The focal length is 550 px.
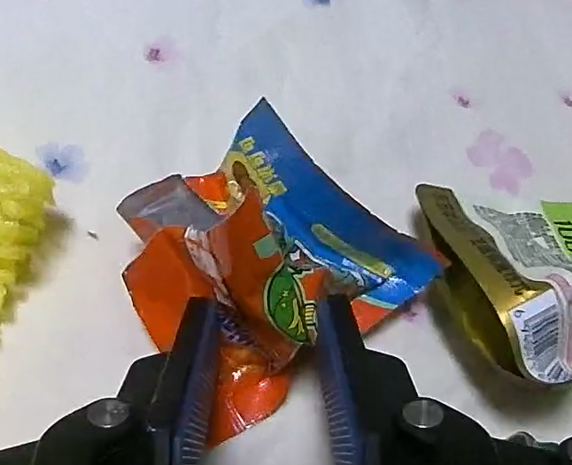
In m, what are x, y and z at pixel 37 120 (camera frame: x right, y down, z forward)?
(-0.083, -0.036, 0.167)

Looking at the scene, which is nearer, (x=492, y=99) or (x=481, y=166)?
(x=481, y=166)

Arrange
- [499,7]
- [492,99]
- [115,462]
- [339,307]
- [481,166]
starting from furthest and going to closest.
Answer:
1. [499,7]
2. [492,99]
3. [481,166]
4. [339,307]
5. [115,462]

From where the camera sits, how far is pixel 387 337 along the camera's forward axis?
0.15 m

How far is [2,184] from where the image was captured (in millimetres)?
128

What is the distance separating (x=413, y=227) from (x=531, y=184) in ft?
0.18

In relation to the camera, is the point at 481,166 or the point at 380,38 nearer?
the point at 481,166

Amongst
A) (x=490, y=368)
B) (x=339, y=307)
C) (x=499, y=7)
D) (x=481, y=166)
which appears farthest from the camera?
(x=499, y=7)

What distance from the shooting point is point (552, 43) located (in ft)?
0.79

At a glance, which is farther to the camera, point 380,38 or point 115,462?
point 380,38

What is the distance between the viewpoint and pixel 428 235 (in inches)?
6.52

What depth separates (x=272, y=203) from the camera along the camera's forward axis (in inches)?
5.10

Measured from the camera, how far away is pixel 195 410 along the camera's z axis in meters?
0.09

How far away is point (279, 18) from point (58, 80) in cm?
9.3

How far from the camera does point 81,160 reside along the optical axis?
162mm

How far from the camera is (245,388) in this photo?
0.418ft

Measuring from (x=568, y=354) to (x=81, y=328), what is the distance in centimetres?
12.3

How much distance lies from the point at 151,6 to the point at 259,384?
158 millimetres

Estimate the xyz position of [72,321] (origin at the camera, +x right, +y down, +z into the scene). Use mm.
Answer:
(-56, 24, 135)

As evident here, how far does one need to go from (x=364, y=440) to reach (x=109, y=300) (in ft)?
0.28

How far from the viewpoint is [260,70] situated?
0.637 feet

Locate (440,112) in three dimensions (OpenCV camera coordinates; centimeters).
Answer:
(5.9, -4.4, 19.8)
